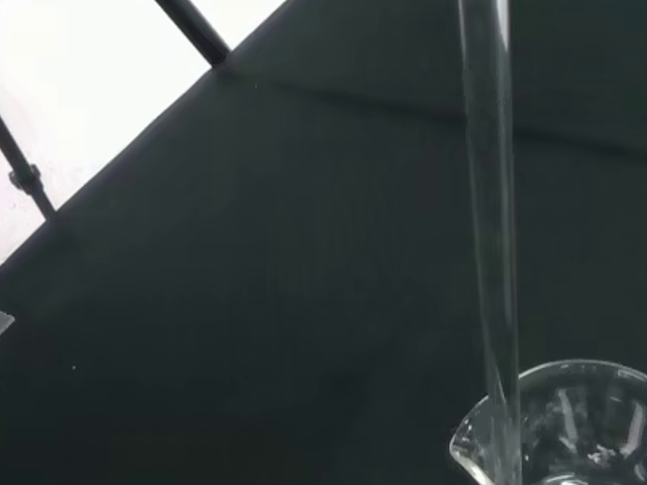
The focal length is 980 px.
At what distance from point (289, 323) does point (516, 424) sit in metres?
0.18

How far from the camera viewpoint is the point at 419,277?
495mm

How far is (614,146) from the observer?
21.28 inches

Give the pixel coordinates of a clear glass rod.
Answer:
[490,172]

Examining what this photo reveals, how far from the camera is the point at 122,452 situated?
17.65 inches

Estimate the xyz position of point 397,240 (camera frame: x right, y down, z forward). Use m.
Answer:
(0.039, -0.001, 0.518)

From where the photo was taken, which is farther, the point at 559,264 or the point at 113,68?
the point at 113,68

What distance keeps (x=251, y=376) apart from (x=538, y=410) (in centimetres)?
17.2

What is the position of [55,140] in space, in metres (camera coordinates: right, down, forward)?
(-0.494, -0.188, 1.809)

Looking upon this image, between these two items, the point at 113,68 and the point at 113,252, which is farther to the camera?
the point at 113,68

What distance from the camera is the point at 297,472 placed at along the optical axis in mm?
422

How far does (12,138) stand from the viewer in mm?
1050

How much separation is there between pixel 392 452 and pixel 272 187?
20.3cm

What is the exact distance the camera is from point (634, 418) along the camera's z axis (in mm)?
318

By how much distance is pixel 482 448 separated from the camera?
0.32 metres

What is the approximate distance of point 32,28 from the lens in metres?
2.17

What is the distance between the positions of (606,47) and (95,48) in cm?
158.9
